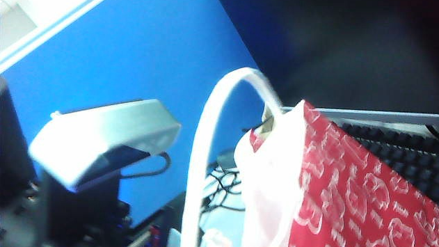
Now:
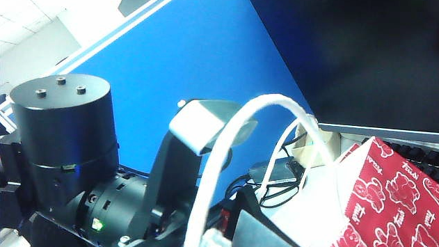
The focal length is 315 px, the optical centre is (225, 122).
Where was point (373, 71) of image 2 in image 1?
[336, 53]
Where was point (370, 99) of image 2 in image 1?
[334, 81]
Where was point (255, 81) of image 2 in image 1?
[224, 67]
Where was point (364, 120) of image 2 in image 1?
[329, 103]
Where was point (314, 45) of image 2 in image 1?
[278, 28]
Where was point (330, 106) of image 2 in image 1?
[296, 90]
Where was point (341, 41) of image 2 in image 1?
[304, 23]
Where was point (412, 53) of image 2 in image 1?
[372, 33]
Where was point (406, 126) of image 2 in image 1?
[368, 108]
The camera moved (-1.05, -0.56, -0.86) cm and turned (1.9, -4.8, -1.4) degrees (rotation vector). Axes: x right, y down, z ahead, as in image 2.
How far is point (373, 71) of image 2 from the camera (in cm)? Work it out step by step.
Match in image 1: (336, 53)
Lens distortion: small
Corrected for the turn = (336, 53) rotated by (-1.9, 4.8, 1.4) degrees = (367, 65)
Parallax in x = 367 - 373 = -6 px, too small to triangulate
Depth ≈ 37.8 cm
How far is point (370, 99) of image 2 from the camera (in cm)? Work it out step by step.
Match in image 1: (334, 81)
Lens distortion: small
Corrected for the turn = (334, 81) rotated by (-1.9, 4.8, 1.4) degrees = (365, 93)
Parallax in y = 93 - 99 = -6 px, too small to triangulate
Depth ≈ 41.1 cm
